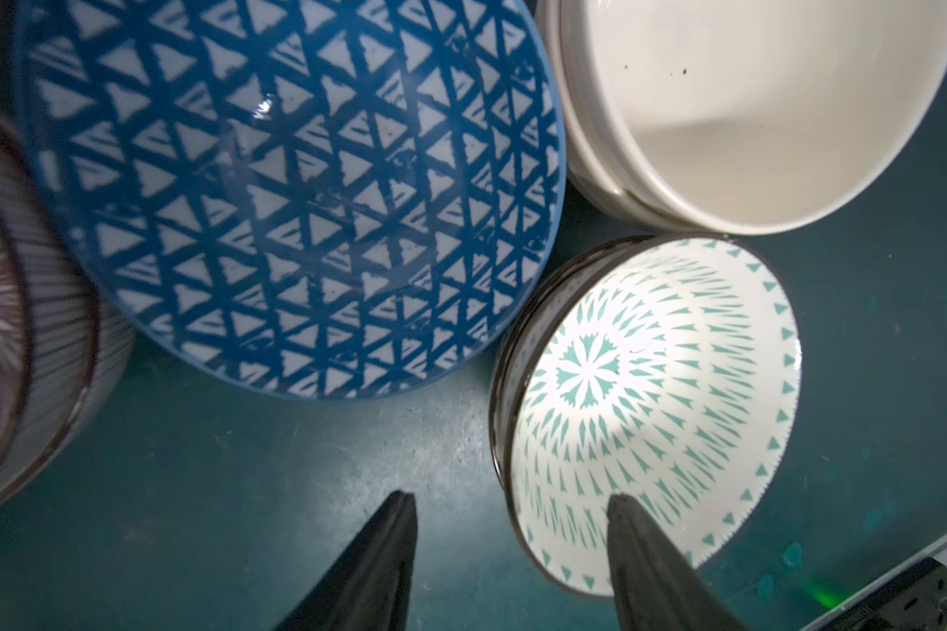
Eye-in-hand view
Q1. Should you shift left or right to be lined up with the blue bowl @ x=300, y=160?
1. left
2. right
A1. 1. left

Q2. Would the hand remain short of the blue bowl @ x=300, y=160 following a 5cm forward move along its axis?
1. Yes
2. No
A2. 1. Yes

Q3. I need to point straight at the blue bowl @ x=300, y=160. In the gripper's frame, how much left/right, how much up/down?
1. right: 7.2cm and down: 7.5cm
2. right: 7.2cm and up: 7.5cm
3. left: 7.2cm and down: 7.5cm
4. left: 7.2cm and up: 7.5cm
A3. 4. left: 7.2cm and up: 7.5cm

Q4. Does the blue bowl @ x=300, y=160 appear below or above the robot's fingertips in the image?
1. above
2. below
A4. 1. above

